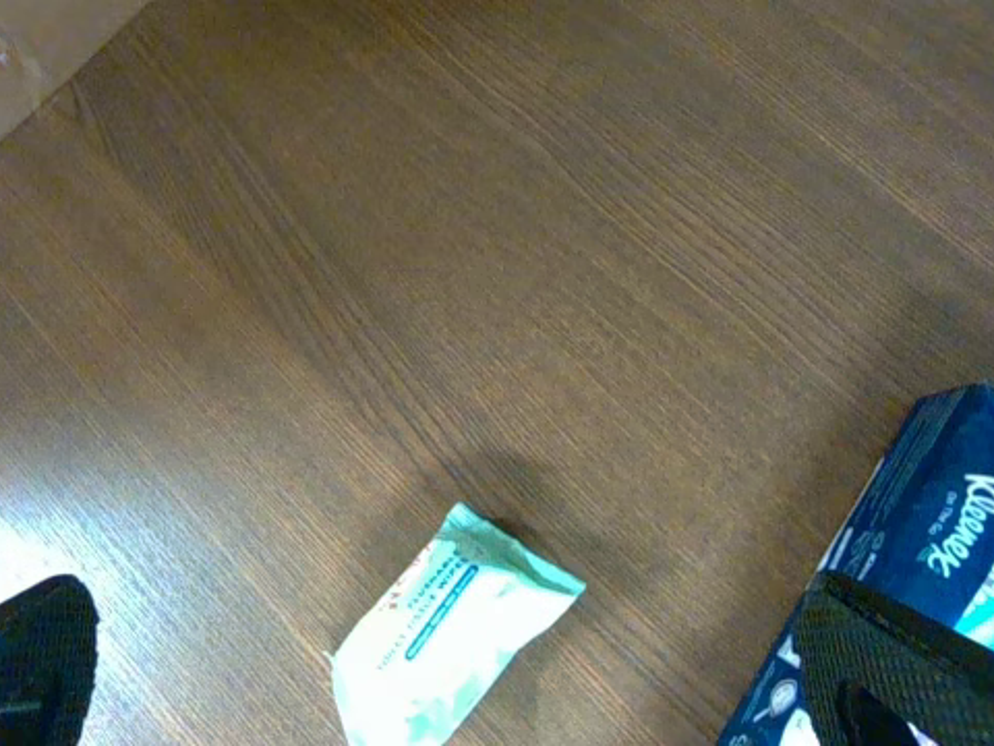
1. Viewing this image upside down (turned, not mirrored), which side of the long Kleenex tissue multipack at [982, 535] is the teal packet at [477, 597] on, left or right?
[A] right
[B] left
A
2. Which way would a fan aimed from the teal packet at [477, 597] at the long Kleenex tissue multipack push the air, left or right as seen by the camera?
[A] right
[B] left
A
